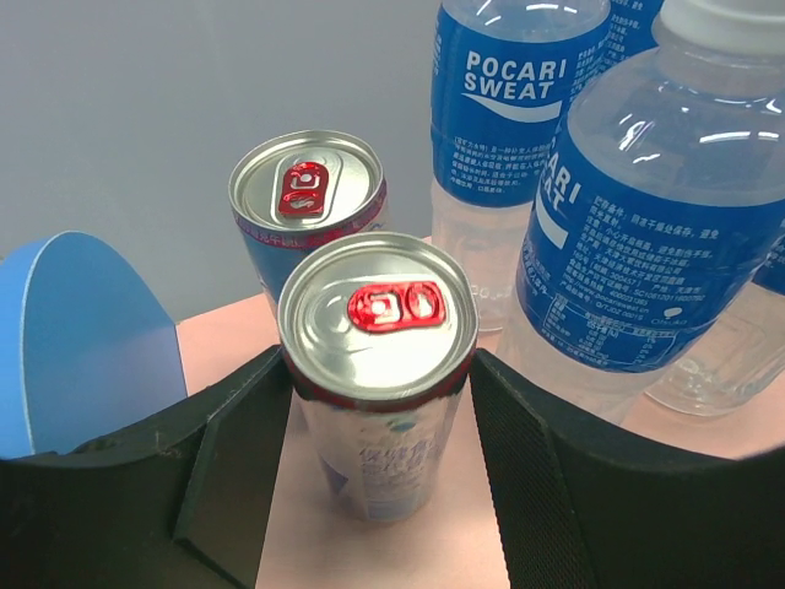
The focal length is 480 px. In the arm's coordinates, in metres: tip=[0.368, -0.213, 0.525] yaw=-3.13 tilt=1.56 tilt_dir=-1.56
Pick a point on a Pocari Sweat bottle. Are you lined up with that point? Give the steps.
Pocari Sweat bottle: pixel (658, 215)
Where the gripper would land if it went straight down: (378, 357)
Gap right in the image ≈ 0.064 m
Gap up in the image ≈ 0.002 m
Image right, in the arm's axes = (cos(yaw), sin(yaw)) = (cos(-3.13), sin(-3.13)) = (-1.000, -0.012)
Image up, in the arm's axes = (-sin(yaw), cos(yaw)) = (0.012, -1.000)
Move = gap right * image right + gap up * image up = 0.064 * (-1.000, -0.012) + 0.002 * (0.012, -1.000) = (-0.064, -0.003) m
Target = tip + move = (0.368, -0.213) + (-0.064, -0.003) = (0.304, -0.216) m
Length of the move = sqrt((-0.064)^2 + (-0.003)^2) = 0.064 m
Lined up (within 0.02 m)? 0.064 >= 0.02, so no
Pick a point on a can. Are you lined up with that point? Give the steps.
Can: pixel (309, 189)
Where the gripper would land if it went straight down: (378, 357)
Gap right in the image ≈ -0.022 m
Gap up in the image ≈ 0.045 m
Image right, in the arm's axes = (cos(yaw), sin(yaw)) = (cos(-3.13), sin(-3.13)) = (-1.000, -0.012)
Image up, in the arm's axes = (-sin(yaw), cos(yaw)) = (0.012, -1.000)
Move = gap right * image right + gap up * image up = -0.022 * (-1.000, -0.012) + 0.045 * (0.012, -1.000) = (0.023, -0.045) m
Target = tip + move = (0.368, -0.213) + (0.023, -0.045) = (0.391, -0.258) m
Length of the move = sqrt(0.023^2 + (-0.045)^2) = 0.051 m
Lined up (within 0.02 m)? 0.051 >= 0.02, so no
